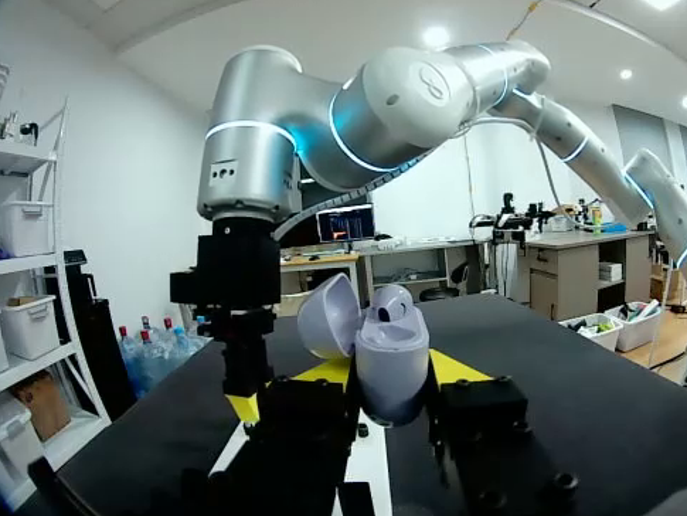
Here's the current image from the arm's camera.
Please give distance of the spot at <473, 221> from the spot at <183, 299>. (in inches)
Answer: 95.6 inches
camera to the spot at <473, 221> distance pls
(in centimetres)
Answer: 231.7 centimetres
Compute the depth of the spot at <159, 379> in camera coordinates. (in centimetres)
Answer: 141.5 centimetres
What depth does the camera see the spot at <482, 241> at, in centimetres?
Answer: 229.6 centimetres
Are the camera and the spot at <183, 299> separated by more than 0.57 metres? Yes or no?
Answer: no
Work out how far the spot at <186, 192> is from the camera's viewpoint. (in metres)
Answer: 2.648 metres
